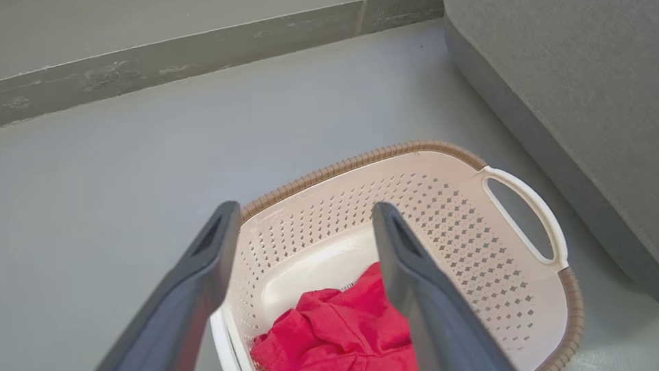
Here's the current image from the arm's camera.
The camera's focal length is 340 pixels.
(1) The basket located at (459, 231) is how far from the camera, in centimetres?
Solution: 39.6 cm
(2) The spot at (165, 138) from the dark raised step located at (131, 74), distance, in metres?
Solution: 0.116 m
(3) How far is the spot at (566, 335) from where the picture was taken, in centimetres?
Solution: 28.1 cm
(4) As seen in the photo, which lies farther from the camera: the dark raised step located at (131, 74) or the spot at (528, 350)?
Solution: the dark raised step located at (131, 74)
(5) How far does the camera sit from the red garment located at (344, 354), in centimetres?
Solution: 27.7 cm
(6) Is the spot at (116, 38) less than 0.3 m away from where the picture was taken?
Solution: no
